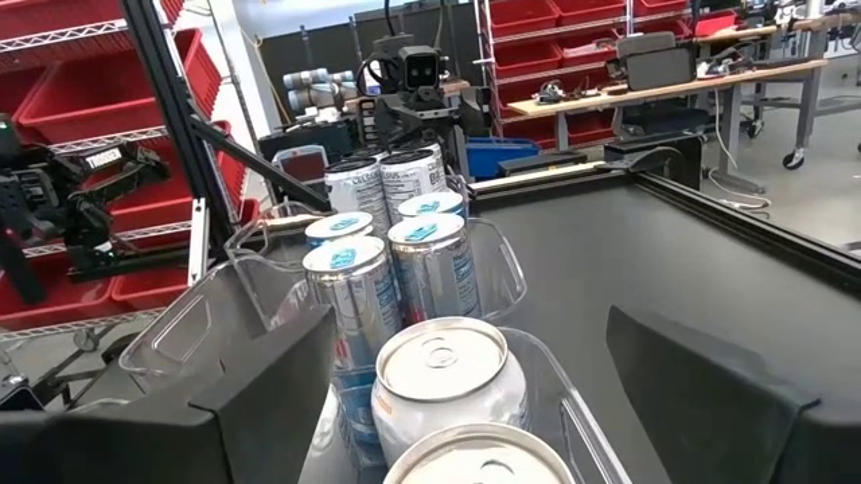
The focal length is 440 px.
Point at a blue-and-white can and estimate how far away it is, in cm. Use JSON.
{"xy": [432, 250], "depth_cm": 27.5}
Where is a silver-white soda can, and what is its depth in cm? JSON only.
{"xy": [474, 452], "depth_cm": 13.5}
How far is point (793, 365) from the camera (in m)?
0.319
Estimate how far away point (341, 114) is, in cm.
309.8
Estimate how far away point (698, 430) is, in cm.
7.6
